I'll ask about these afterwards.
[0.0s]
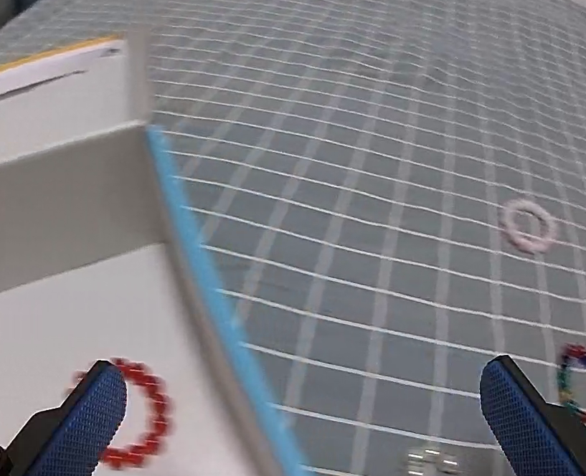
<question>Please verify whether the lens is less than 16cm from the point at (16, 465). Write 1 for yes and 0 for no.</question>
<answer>1</answer>
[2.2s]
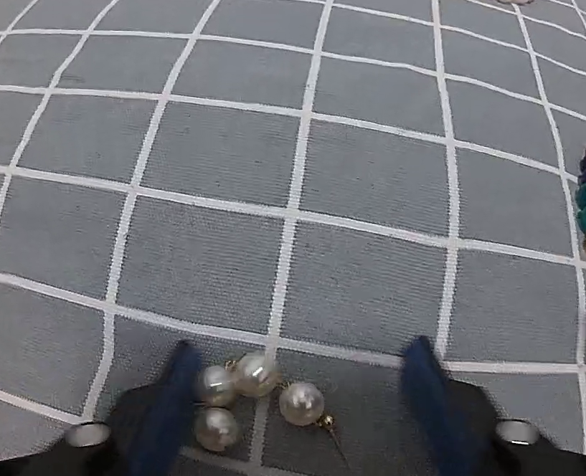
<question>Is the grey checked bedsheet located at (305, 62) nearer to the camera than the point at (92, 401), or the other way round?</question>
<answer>point at (92, 401)</answer>
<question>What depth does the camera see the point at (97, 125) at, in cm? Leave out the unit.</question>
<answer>14.0</answer>
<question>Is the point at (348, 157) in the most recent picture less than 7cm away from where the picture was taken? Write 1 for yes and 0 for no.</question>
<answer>0</answer>
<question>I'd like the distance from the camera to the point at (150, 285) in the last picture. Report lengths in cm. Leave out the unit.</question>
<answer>11.9</answer>
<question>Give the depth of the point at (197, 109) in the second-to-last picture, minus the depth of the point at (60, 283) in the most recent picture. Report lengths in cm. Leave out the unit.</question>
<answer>38.2</answer>
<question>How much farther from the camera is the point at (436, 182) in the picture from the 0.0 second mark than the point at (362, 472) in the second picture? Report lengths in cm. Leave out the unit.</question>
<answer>34.4</answer>
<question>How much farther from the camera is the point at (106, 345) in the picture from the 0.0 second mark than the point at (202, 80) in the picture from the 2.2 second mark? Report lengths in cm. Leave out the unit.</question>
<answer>13.8</answer>
